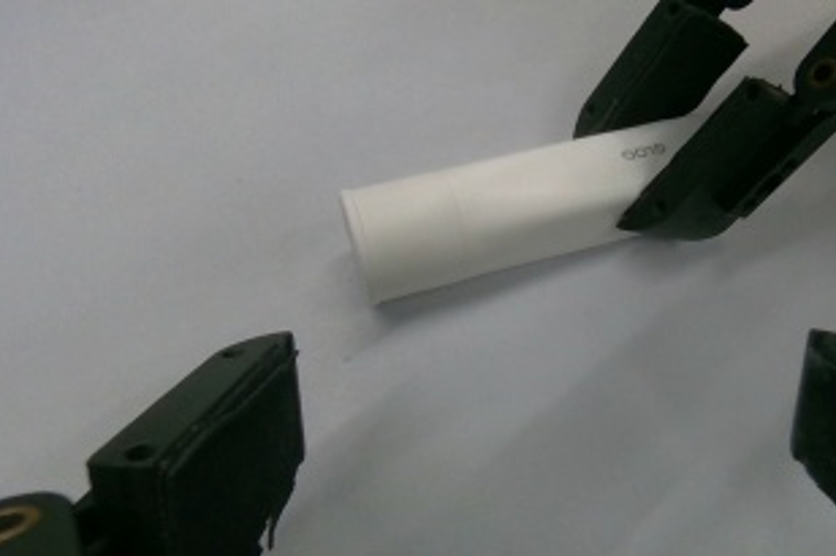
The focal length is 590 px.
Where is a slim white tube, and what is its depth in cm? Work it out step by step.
Position in the image: (460, 223)
Edge pixels: (355, 248), (646, 184)
Apparent size = √((646 − 355)² + (248 − 184)²) = 298 px
Physical size ≈ 6.5 cm
Distance = focal length × physical size ÷ apparent size = 590 × 6.5 ÷ 298 = 12.9 cm
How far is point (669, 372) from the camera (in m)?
0.132
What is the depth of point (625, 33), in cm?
18.2
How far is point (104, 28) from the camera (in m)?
0.173
